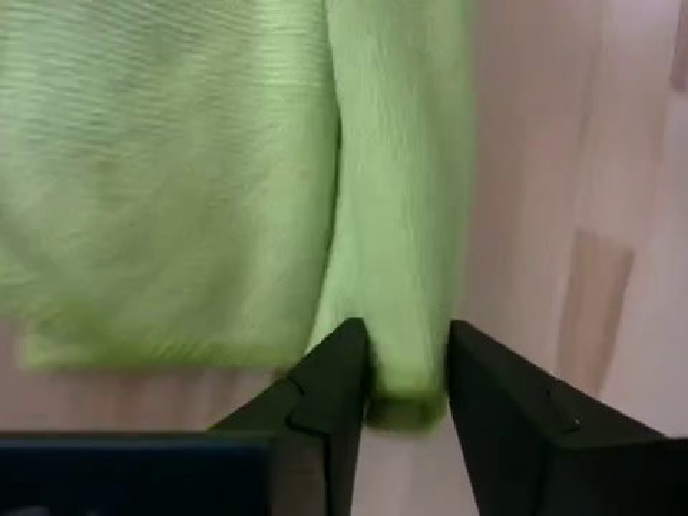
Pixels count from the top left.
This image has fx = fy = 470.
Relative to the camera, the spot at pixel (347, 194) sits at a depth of 111 mm.
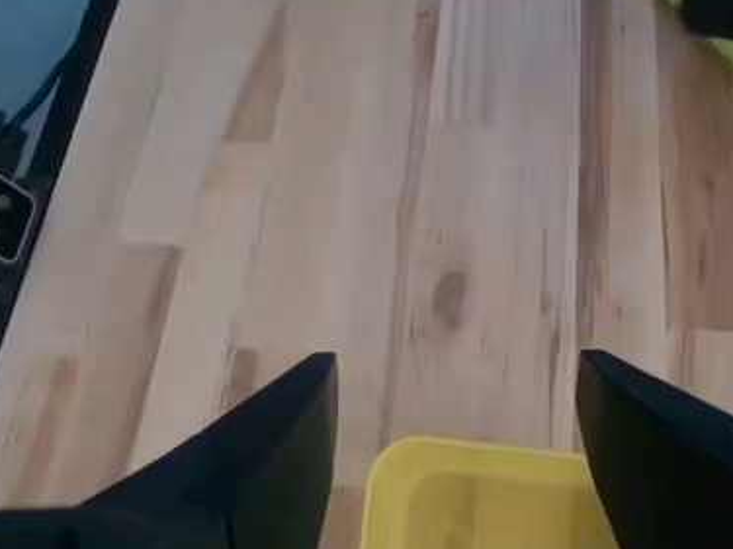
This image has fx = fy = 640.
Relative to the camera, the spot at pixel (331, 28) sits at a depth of 404 mm.
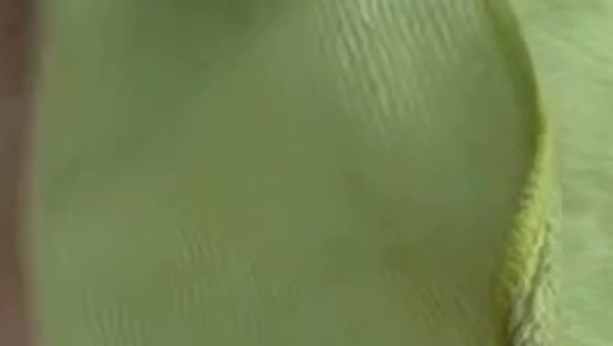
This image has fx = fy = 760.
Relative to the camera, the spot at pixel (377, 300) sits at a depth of 169 mm.
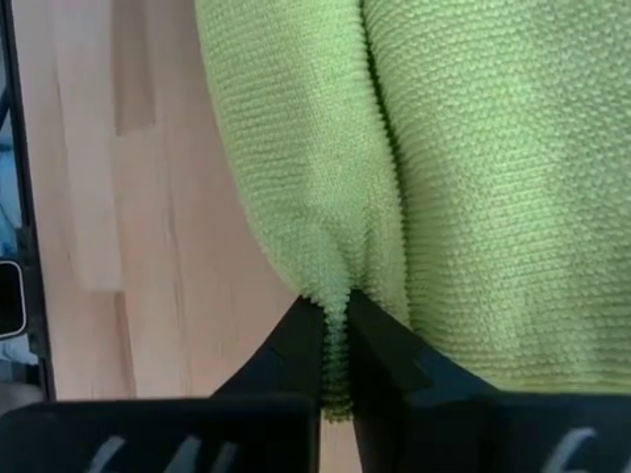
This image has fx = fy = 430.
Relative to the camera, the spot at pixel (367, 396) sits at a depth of 74 mm.
